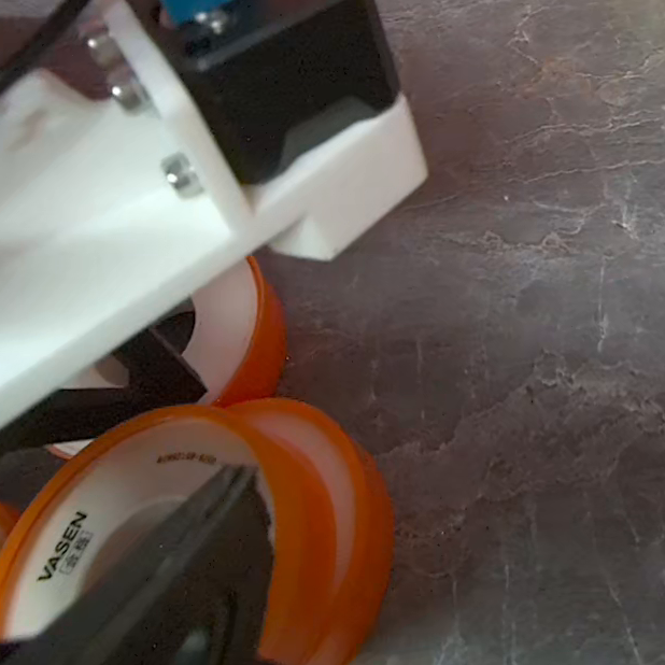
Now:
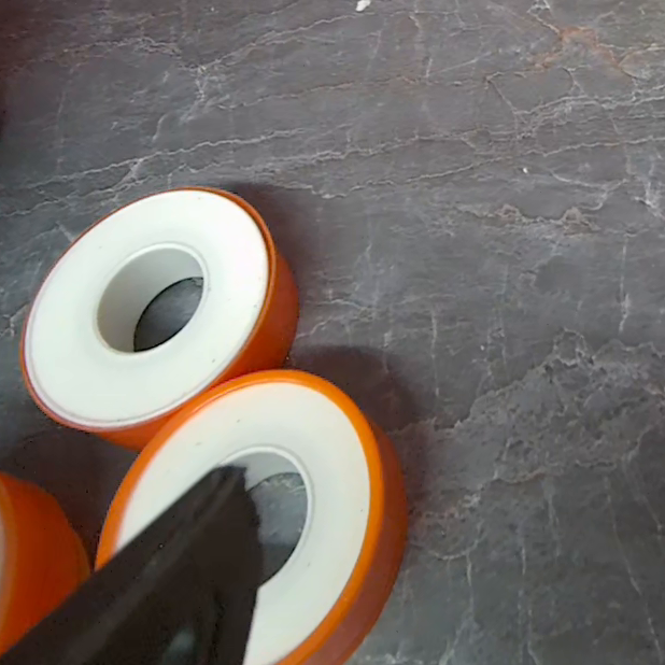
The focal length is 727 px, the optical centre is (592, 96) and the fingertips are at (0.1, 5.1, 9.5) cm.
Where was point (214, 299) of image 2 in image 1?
[205, 332]
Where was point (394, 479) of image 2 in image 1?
[381, 501]
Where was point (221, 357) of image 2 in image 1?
[213, 387]
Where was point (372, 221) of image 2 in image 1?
[359, 252]
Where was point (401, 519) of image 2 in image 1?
[389, 539]
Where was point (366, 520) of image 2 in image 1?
[353, 539]
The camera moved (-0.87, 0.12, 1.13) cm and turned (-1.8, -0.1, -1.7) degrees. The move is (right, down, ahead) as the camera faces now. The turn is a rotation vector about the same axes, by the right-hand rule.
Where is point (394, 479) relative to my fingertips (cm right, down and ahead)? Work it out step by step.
Match in image 1: (381, 501)
Lens distortion: small
Corrected for the turn = (381, 501) rotated by (1.8, 0.1, 1.7) degrees = (374, 465)
Parallax in x = 374 - 394 = -20 px
Pixels from centre = 374 - 592 = -218 px
Depth = (focal length * move right - pixels from centre * move ahead) / parallax = (727 * (-0.87) - (-218) * 1.13) / (-20) = (-632.49 - (-246.34)) / (-20) = -386.15 / (-20) = 19.3 cm
Right of the camera ≈ -5.3 cm
Down from the camera ≈ 9.5 cm
Offset = (right, down, depth) - fingertips = (-5.3, 9.5, 19.3) - (0.1, 5.1, 9.5) = (-5.4, 4.4, 9.8) cm
Is that point where the fingertips would close? no
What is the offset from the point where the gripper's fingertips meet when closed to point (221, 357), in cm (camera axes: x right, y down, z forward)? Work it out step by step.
Match in image 1: (213, 387)
Lens distortion: small
Corrected for the turn = (213, 387) rotated by (1.8, 0.1, 1.7) degrees = (211, 349)
Parallax in x = 211 - 221 = -10 px
Pixels from centre = 211 - 592 = -381 px
Depth = (focal length * move right - pixels from centre * move ahead) / parallax = (727 * (-0.87) - (-381) * 1.13) / (-10) = (-632.49 - (-430.53)) / (-10) = -201.96 / (-10) = 20.2 cm
Right of the camera ≈ -10.4 cm
Down from the camera ≈ 6.8 cm
Offset = (right, down, depth) - fingertips = (-10.4, 6.8, 20.2) - (0.1, 5.1, 9.5) = (-10.5, 1.7, 10.7) cm
Is that point where the fingertips would close? no
